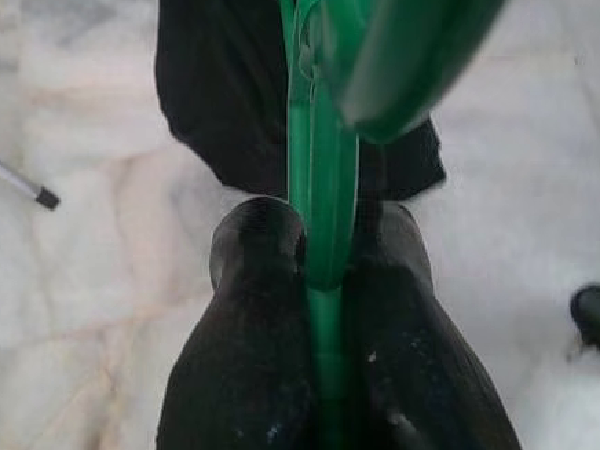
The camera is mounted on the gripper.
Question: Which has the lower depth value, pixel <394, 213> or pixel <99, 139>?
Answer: pixel <394, 213>

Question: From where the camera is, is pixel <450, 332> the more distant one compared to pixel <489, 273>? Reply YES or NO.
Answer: NO.

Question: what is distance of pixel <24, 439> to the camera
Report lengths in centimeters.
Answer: 77.6

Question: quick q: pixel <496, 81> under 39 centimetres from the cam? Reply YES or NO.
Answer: NO.

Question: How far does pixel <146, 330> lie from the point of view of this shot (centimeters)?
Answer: 77.9

